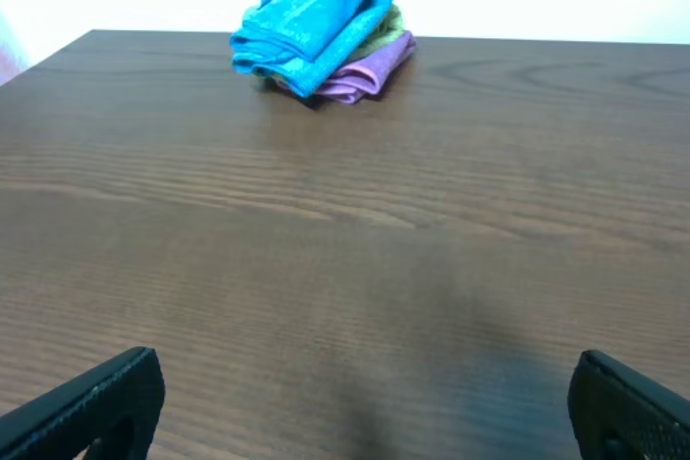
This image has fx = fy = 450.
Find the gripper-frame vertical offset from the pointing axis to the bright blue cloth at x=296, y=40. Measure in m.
0.038 m up.

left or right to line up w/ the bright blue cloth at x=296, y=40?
Left.

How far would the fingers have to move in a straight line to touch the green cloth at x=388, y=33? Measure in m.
~0.447 m.

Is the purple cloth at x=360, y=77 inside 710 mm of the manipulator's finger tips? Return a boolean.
True

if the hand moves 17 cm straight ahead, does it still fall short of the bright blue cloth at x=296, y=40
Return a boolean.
True

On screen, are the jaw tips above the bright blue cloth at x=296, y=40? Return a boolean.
False.

